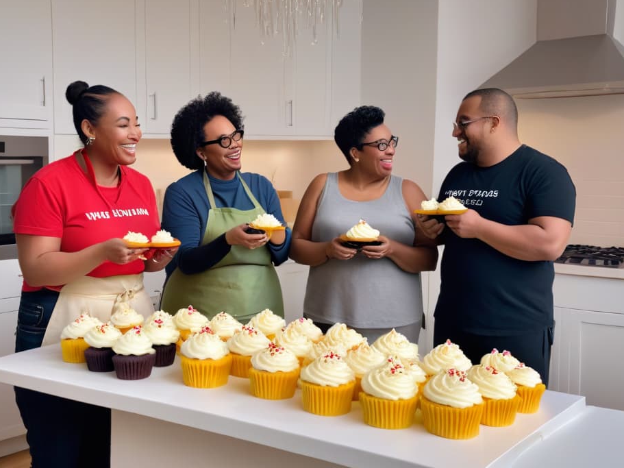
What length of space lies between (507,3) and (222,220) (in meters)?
2.71

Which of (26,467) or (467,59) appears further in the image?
(467,59)

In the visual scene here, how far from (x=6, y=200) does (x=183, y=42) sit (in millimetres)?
1345

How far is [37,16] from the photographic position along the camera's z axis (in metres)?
3.41

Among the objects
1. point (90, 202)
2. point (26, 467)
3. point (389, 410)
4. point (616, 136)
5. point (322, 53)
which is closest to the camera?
point (389, 410)

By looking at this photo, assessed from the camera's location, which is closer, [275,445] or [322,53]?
[275,445]

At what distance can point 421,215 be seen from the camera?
230 cm

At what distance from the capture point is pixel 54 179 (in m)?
2.09

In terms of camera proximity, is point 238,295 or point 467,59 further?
point 467,59

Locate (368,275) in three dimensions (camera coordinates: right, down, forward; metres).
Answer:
(0.19, 0.14, 2.43)

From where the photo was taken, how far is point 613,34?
3.86 meters

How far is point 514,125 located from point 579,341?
169cm

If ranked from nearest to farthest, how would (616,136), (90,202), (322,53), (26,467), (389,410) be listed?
(389,410) → (90,202) → (26,467) → (616,136) → (322,53)

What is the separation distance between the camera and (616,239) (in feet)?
13.4

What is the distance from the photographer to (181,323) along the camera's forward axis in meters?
1.99

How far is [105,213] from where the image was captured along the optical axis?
7.14 ft

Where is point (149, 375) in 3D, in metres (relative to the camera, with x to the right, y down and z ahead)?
(-0.40, 0.34, 1.80)

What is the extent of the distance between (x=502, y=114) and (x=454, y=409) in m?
1.17

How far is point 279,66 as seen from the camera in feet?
15.3

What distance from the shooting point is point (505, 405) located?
1454 mm

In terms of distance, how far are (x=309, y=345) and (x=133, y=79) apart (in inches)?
97.9

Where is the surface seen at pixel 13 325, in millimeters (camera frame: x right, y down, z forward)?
(-1368, 421, 3392)

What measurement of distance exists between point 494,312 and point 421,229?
0.40 meters
